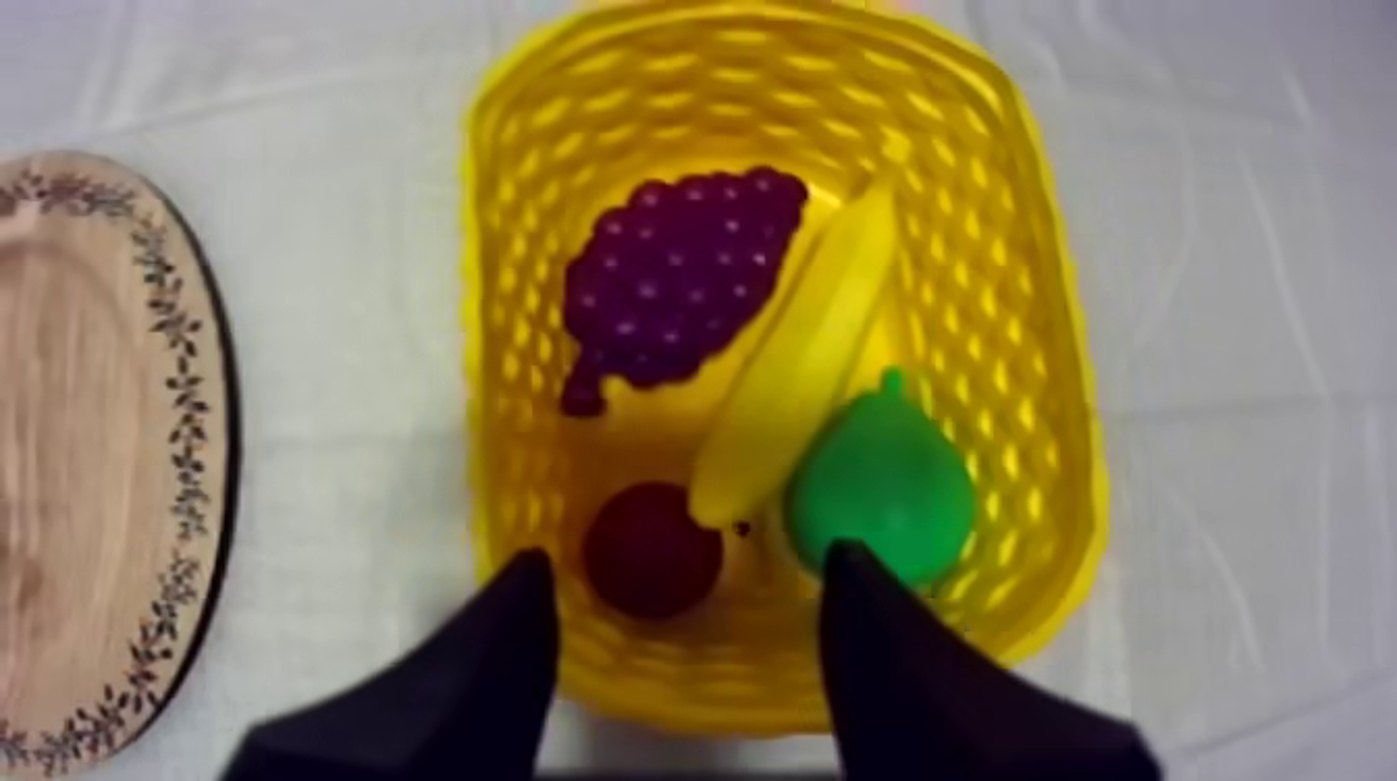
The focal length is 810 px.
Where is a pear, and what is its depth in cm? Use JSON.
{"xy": [884, 489], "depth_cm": 25.7}
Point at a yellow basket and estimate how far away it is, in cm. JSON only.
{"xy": [504, 312], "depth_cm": 23.0}
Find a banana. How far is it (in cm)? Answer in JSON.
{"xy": [801, 354], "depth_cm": 28.6}
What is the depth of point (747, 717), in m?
0.198
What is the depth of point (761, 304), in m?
0.291
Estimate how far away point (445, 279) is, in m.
0.313
